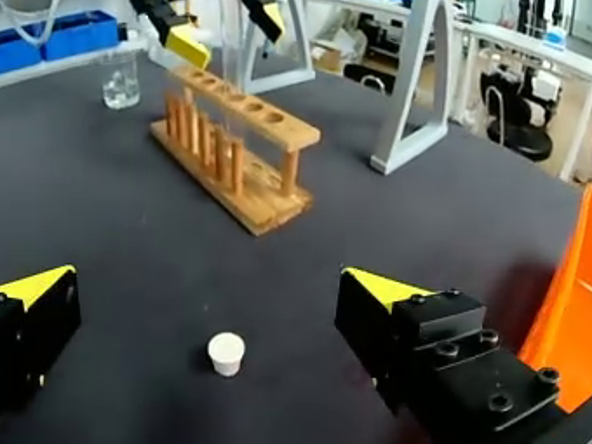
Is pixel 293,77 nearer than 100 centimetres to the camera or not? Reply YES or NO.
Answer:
YES.
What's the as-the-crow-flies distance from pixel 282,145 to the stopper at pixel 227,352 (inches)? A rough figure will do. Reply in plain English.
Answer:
From pixel 282,145 to the stopper at pixel 227,352 it is 7 inches.
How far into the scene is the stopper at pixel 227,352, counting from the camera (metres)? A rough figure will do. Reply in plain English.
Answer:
Relative to the camera, the stopper at pixel 227,352 sits at a depth of 0.21 metres.
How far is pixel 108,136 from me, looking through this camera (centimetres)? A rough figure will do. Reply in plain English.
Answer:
From the lens, pixel 108,136 is about 44 centimetres away.
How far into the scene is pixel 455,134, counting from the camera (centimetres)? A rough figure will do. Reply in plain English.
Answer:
The estimated depth of pixel 455,134 from the camera is 50 centimetres.
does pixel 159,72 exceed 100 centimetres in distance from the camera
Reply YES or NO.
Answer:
NO.
